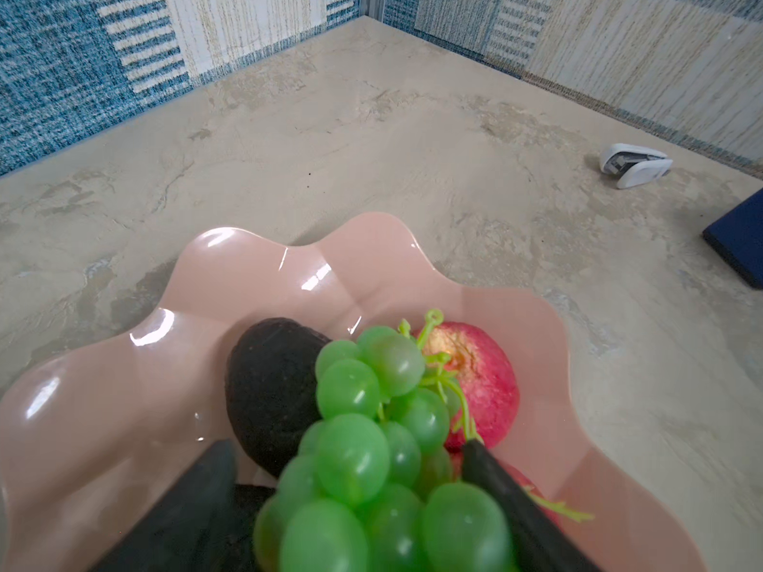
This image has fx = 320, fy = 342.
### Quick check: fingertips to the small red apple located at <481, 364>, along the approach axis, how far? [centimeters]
4.9 cm.

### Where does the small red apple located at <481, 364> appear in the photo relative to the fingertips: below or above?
Above.

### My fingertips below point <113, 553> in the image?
No.

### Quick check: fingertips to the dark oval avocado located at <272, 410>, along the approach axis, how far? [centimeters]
3.7 cm.

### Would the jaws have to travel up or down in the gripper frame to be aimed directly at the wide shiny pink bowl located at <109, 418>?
Down.

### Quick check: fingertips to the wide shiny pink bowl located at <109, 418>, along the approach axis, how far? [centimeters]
4.1 cm.

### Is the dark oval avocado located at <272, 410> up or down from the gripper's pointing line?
Down.

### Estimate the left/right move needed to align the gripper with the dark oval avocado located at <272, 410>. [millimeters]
Left by 30 mm.

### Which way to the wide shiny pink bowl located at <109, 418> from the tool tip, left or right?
Left.

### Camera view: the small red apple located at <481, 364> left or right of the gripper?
Right.

